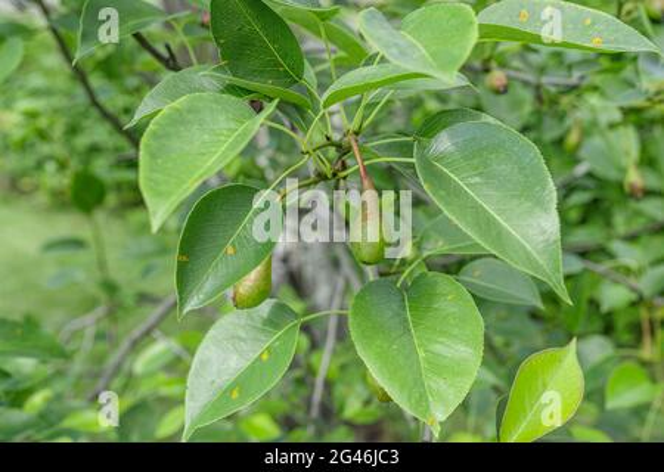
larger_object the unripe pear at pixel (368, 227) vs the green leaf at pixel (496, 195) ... the green leaf
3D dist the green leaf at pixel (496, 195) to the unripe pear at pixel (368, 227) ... 5.2 cm
